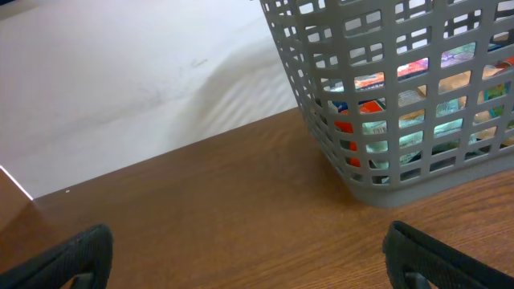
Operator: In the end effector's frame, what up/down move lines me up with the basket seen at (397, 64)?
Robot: Up by 4.0 cm
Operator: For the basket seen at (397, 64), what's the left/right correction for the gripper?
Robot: Right by 10.7 cm
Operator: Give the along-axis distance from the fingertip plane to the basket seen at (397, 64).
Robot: About 13.6 cm
